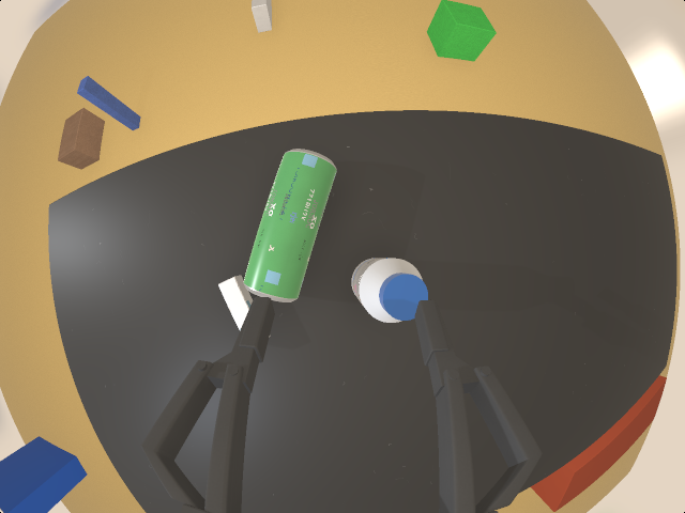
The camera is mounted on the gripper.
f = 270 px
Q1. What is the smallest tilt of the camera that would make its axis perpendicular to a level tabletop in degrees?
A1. approximately 3 deg

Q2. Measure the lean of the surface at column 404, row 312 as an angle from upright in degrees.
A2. approximately 90 deg

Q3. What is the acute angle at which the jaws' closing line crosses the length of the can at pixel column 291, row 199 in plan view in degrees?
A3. approximately 74 deg

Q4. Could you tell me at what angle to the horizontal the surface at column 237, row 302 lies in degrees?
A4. approximately 0 deg

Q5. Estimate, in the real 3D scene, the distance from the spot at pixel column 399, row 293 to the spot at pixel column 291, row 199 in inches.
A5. approximately 4.6in

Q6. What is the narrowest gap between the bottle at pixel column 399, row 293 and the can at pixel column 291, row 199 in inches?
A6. approximately 1.8in

